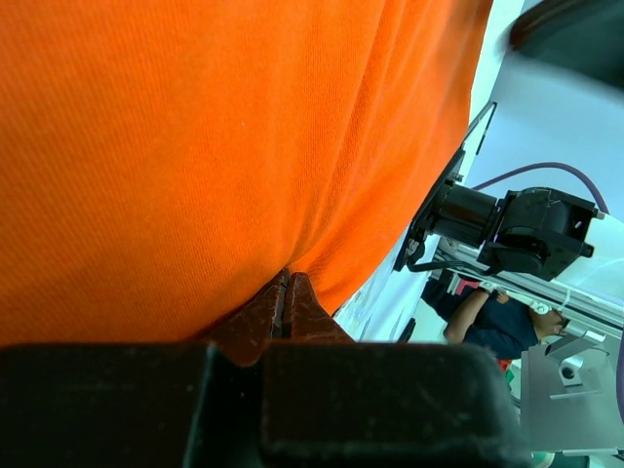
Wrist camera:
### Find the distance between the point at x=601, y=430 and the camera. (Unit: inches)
28.0 in

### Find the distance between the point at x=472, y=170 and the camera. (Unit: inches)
27.5 in

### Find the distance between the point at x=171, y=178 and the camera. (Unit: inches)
3.2 in

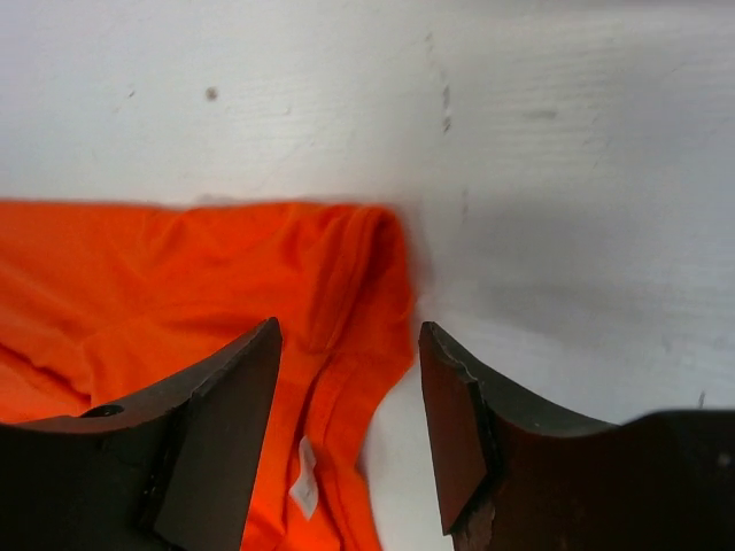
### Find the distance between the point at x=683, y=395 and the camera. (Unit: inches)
5.9 in

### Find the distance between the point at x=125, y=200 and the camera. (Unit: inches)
10.1 in

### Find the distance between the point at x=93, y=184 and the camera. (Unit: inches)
10.5 in

